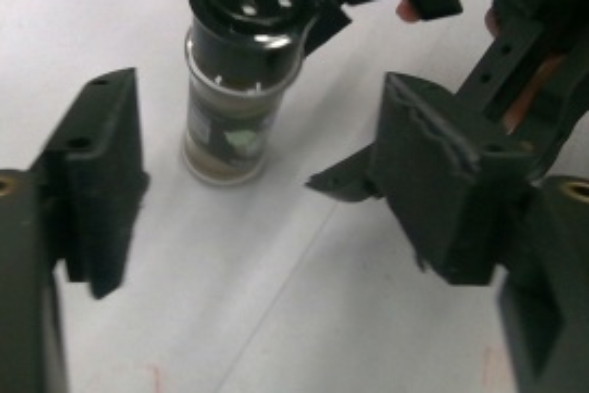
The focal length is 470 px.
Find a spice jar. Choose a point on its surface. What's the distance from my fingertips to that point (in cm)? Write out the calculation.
Where the fingertips would meet: at (251, 131), depth: about 10.8 cm
Spice jar: at (242, 77), depth: about 15.2 cm
Forward = object depth - fingertip depth = 15.2 - 10.8 = 4.4 cm
Right of the fingertips: about -0.1 cm
Down from the fingertips: about -2.0 cm
Distance = sqrt(forward^2 + right^2 + down^2) = sqrt(4.4^2 + (-0.1)^2 + (-2.0)^2) = 4.8 cm
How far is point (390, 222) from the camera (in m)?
0.23
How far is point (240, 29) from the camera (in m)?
0.14
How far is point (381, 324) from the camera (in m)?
0.20
